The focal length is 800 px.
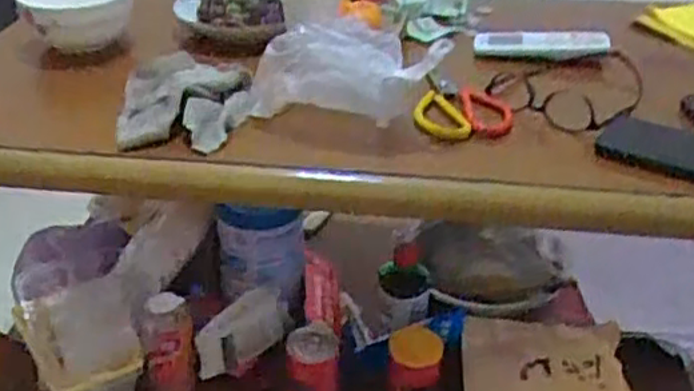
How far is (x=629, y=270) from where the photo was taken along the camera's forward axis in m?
1.13

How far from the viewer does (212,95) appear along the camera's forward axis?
846 mm

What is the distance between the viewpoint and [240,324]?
1.03 meters

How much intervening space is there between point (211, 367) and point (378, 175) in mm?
401

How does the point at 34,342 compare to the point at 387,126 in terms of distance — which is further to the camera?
the point at 34,342

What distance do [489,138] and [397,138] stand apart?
9.6cm

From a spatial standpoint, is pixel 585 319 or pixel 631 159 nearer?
pixel 631 159

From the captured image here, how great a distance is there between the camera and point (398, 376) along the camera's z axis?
95.5cm

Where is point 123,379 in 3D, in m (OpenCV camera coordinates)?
(-0.262, 0.216, 0.933)

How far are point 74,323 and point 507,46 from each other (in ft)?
2.09

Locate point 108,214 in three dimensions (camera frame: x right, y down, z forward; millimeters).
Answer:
(-349, 27, 1163)

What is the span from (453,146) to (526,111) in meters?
0.11

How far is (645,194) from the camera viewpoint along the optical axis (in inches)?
30.16

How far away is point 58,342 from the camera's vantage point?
0.95 m

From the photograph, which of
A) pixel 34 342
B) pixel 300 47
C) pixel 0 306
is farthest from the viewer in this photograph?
pixel 0 306

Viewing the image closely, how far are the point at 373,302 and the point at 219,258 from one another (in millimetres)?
229

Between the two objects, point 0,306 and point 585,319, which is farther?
point 0,306

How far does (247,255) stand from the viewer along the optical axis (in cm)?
109.2

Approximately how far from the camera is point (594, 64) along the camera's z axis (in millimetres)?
995

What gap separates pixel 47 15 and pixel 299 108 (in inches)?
14.31

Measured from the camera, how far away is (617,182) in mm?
784

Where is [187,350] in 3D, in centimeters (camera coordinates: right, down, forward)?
(-20.0, 19.4, 99.9)

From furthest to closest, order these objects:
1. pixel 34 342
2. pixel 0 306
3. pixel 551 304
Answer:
pixel 0 306 > pixel 551 304 > pixel 34 342
